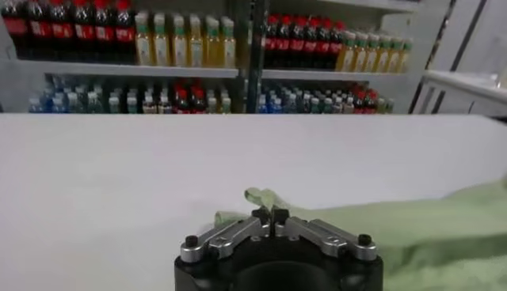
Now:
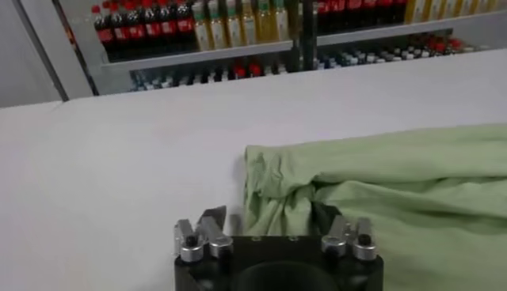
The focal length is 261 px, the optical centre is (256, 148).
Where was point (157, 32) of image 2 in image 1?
[89, 35]
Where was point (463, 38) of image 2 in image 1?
[377, 90]
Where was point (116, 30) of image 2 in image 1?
[33, 23]
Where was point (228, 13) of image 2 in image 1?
[175, 31]
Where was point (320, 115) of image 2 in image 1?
[281, 168]
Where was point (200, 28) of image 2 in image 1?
[141, 41]
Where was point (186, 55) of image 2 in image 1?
[122, 67]
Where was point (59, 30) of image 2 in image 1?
out of view
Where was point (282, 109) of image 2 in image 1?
[242, 157]
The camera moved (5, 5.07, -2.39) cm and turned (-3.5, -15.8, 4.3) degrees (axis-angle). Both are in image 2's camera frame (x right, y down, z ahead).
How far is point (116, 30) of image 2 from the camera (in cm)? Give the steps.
Match in image 1: (33, 23)
Lens distortion: small
With the camera's turn undone = (33, 23) rotated by (3.5, 15.8, -4.3) degrees = (125, 39)
Parallax in x = 125 − 116 = 9 px, too small to triangulate
Depth by eye ≈ 114.2 cm
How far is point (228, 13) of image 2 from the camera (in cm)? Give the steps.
Match in image 1: (175, 31)
Lens distortion: small
With the camera's turn undone = (175, 31) rotated by (3.5, 15.8, -4.3) degrees = (239, 21)
Parallax in x = 239 − 228 = 11 px
Pixels from centre = 239 − 256 = -17 px
Depth = (focal length × move right − pixels from centre × move ahead) ÷ parallax = (261 × 5 − (-17) × (-2.39)) ÷ 11 = (1305 − 40.63) ÷ 11 = 1264.37 ÷ 11 = 114.9 cm
